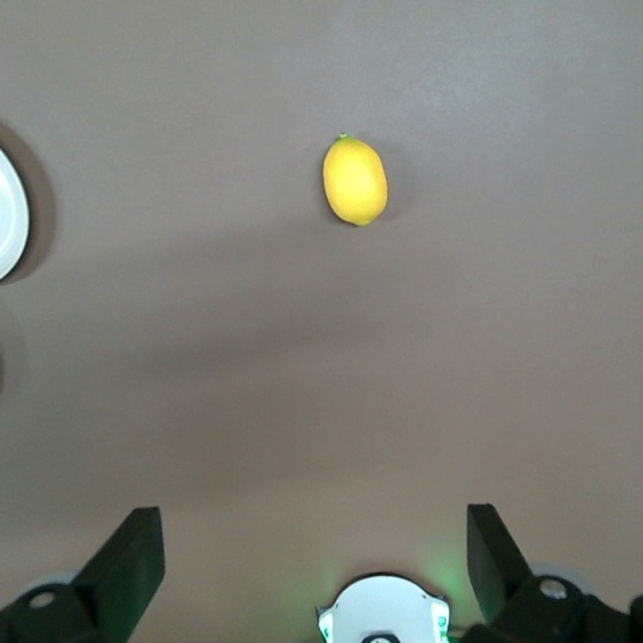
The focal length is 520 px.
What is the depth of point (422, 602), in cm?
71.5
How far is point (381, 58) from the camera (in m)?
0.513
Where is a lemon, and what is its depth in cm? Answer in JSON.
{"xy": [354, 174], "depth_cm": 49.7}
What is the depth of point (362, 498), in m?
0.669
